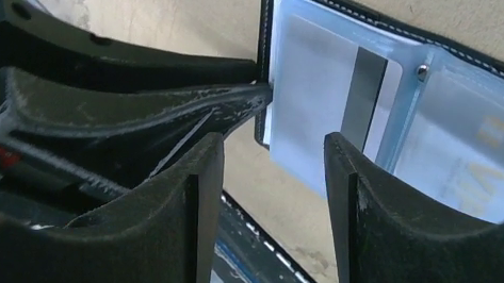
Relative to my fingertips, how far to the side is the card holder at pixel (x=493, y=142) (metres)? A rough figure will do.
right: 0.07

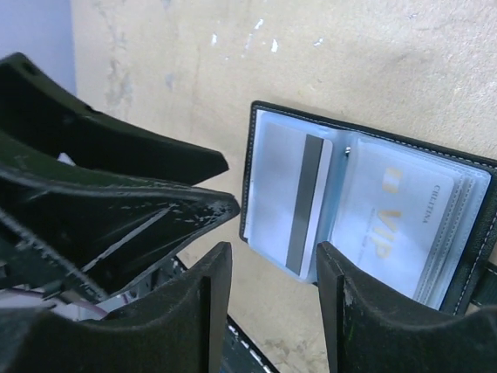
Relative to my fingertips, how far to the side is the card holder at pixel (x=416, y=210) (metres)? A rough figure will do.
right: 0.07

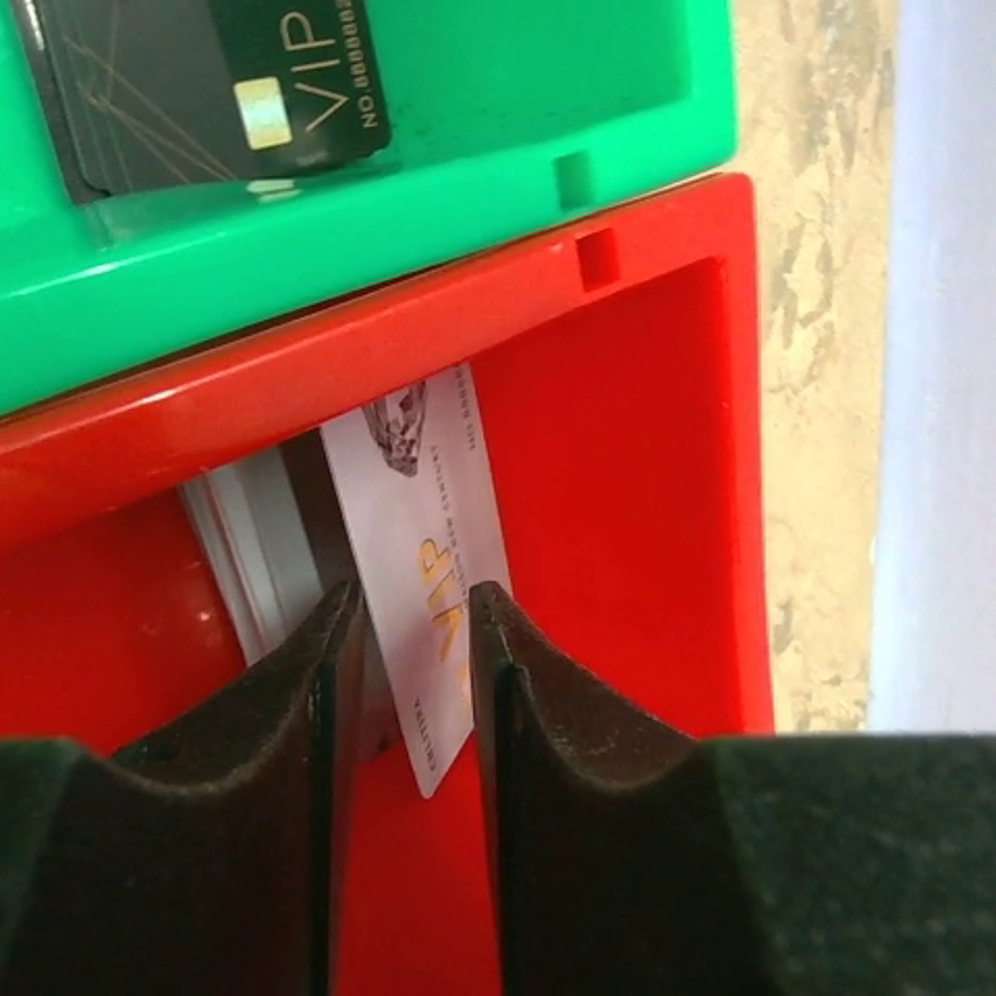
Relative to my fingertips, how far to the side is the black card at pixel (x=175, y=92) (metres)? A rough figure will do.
left: 0.04

